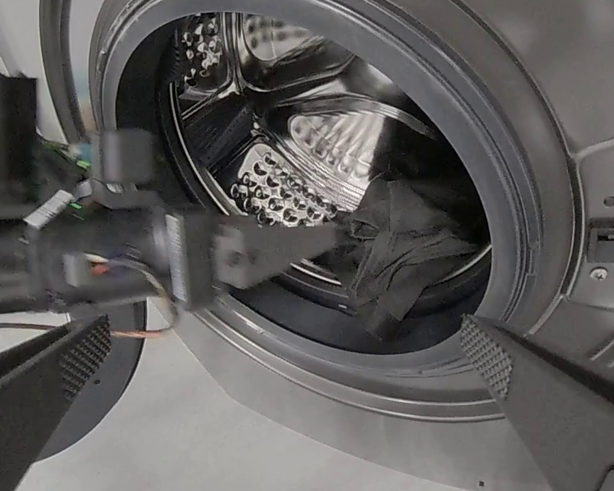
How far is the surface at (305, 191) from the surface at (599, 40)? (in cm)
Approximately 50.5 centimeters.
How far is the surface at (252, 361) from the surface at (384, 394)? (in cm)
Approximately 16.1 centimeters.
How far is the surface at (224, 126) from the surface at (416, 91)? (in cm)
Approximately 42.6 centimeters.
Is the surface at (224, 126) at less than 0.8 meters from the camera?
yes
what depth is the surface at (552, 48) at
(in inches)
It's 4.1 inches away.
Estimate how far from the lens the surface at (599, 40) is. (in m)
That's 0.094 meters.
